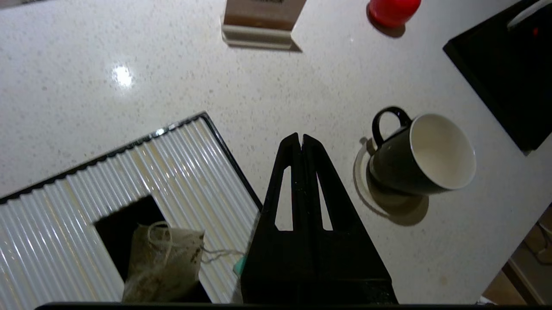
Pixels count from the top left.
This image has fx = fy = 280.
[request] Please tell me whether pixel (30, 233) or pixel (56, 125) is farther from the camera.
[reply] Pixel (56, 125).
[request] Now determine: pixel (18, 60) or pixel (207, 295), which is farther from the camera?
[reply] Pixel (18, 60).
[request] Which one is more distant from the lens: pixel (227, 244) or pixel (107, 73)?
[reply] Pixel (107, 73).
[request] Next, the distance between pixel (455, 175) and pixel (30, 233). (in centimetres)
[reply] 36.6 cm.
[request] Estimate the camera's range to pixel (455, 175). (in centimetres)
[reply] 31.4 cm.
